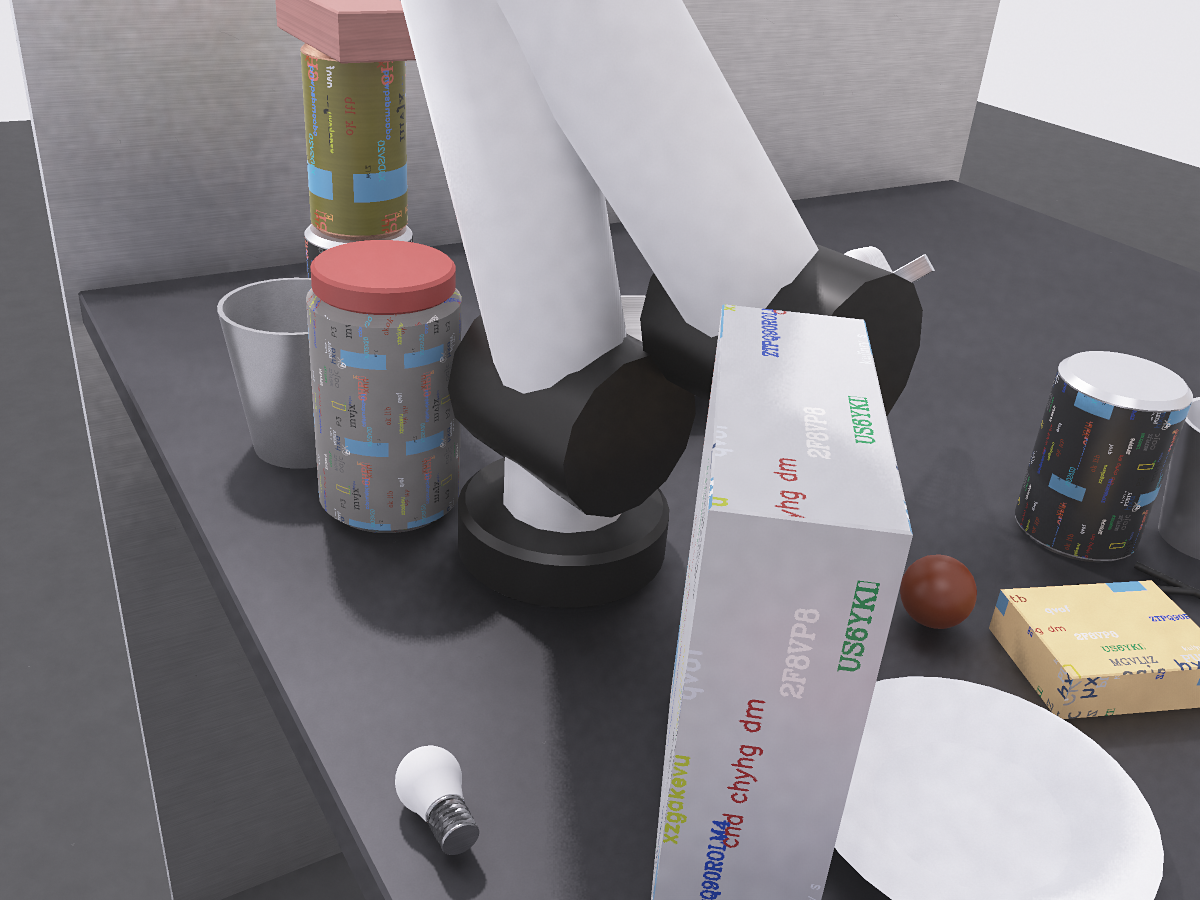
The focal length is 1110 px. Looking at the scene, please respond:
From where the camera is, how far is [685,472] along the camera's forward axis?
0.733 meters

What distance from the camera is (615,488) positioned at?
576mm

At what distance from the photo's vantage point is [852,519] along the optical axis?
31.2 centimetres

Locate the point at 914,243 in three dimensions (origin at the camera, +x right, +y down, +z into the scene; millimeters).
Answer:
(334, -219, 1182)

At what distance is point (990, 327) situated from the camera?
99.1 cm

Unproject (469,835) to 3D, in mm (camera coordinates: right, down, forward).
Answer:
(-52, 154, 445)

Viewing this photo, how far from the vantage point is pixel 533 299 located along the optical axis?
0.517 meters

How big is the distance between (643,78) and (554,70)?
0.116ft

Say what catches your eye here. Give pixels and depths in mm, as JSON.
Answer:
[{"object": "can", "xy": [1101, 454], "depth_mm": 637}, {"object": "jar", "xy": [384, 383], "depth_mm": 594}]

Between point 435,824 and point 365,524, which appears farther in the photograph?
point 365,524

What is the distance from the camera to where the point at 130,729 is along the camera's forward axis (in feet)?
5.086

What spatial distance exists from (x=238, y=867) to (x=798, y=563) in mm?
1200

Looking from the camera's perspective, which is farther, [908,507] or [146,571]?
[146,571]

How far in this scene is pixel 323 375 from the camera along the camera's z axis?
605 mm

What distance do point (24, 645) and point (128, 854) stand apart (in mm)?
472

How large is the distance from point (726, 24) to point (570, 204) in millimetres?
729

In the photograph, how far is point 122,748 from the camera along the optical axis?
4.983ft

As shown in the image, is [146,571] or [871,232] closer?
[146,571]
